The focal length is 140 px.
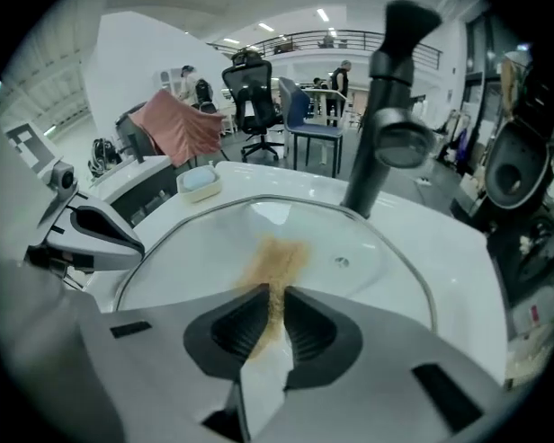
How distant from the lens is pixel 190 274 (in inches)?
5.65

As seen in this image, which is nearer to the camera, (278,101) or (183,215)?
(183,215)

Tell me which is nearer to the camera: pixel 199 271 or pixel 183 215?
pixel 199 271

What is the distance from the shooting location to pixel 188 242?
0.161m

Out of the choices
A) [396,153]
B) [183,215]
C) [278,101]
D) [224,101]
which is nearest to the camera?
[396,153]

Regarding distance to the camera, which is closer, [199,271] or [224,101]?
[199,271]

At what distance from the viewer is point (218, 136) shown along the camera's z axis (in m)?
1.152

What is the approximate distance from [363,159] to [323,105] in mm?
1352

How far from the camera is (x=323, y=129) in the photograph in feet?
2.920

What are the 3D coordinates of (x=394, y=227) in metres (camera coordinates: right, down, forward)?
(0.153, 0.008, 0.145)

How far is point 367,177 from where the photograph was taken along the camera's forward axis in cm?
12.5

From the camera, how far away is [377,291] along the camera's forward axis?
12.5 centimetres

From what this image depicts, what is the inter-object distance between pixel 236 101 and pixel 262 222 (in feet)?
5.189

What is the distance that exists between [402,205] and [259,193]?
0.739 ft

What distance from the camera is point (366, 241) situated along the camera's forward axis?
0.141 m

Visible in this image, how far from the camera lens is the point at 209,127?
100.7 centimetres

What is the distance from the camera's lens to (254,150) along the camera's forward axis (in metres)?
1.547

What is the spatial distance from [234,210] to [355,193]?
0.162 metres

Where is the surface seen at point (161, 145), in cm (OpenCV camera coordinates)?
(-93.8, -62.2, 81.6)

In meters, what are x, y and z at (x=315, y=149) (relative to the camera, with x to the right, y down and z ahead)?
(0.520, -0.979, 1.687)

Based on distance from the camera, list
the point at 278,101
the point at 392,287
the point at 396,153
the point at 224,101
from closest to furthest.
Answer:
1. the point at 396,153
2. the point at 392,287
3. the point at 278,101
4. the point at 224,101

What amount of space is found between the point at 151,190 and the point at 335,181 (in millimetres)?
664

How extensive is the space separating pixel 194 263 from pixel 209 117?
1.342m
